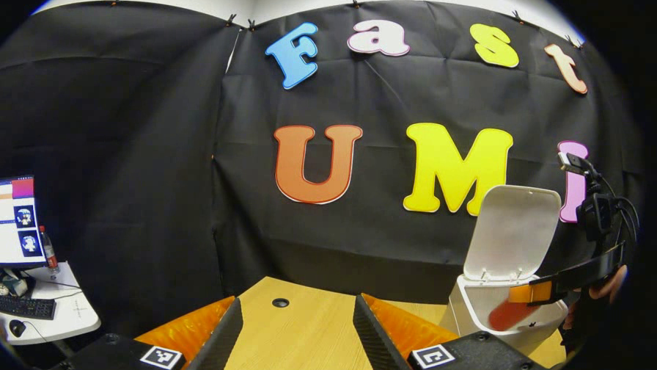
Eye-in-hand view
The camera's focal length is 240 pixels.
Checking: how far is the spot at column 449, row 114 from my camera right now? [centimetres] approximately 63.7 centimetres
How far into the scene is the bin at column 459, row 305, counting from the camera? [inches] approximately 10.9 inches
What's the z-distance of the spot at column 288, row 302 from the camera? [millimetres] approximately 587 millimetres
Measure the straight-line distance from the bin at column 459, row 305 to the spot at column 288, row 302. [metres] approximately 0.484 metres
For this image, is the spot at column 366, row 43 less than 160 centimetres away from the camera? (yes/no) yes
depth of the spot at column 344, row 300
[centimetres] approximately 62.8 centimetres
